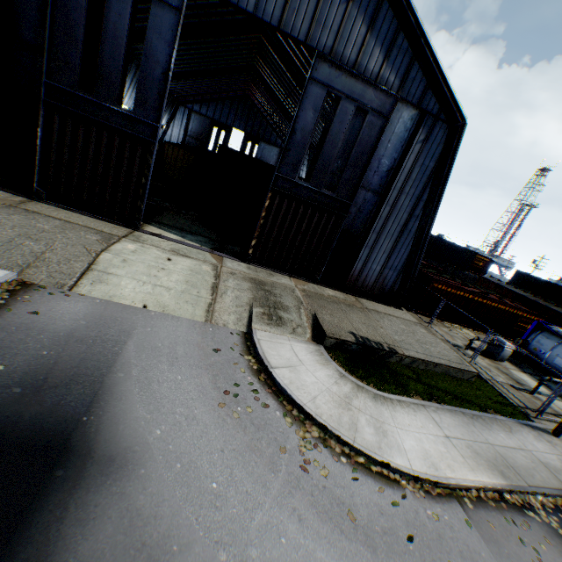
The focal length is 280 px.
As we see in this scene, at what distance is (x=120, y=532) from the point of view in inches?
167

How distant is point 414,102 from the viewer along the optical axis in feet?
46.8

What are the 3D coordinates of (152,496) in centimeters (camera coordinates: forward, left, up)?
(480, 220, -369)

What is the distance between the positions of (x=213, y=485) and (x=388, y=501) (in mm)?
3989

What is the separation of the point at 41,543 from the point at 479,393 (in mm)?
15071

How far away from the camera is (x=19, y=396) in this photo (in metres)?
5.52

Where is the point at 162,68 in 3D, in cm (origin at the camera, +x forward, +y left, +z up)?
(1207, 511, 911)

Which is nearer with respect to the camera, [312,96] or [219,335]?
[219,335]

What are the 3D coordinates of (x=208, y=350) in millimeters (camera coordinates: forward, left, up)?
(8859, 2284, -2201)

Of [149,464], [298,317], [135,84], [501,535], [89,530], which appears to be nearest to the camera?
[89,530]

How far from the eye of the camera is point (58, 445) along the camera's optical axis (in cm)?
499

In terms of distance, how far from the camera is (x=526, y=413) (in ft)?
41.2

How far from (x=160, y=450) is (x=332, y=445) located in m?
4.14

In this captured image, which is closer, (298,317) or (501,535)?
(501,535)

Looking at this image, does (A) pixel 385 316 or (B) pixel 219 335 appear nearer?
(B) pixel 219 335

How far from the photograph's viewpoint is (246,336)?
34.0 ft

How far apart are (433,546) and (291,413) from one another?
12.8 feet

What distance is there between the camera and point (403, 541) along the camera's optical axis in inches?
222

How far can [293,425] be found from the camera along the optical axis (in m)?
7.35

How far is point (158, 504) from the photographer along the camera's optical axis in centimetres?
473

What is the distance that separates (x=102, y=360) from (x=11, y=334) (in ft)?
7.06

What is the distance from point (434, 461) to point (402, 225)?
1264 centimetres

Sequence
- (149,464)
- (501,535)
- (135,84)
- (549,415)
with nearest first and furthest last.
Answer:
(149,464) → (501,535) → (549,415) → (135,84)
